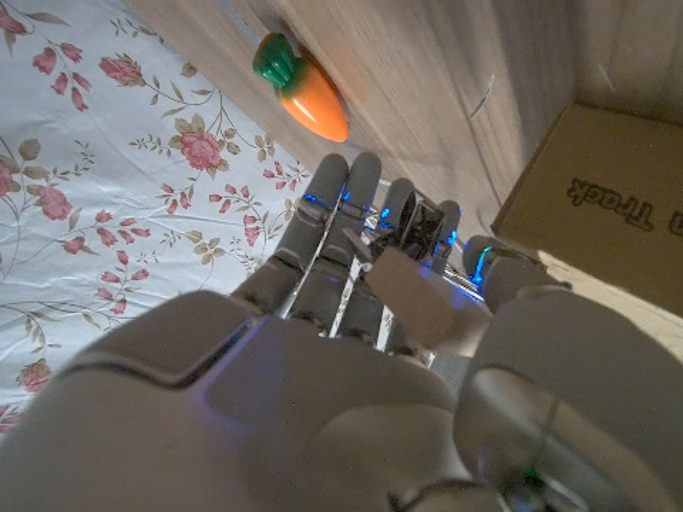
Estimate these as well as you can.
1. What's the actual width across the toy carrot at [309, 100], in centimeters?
3.7
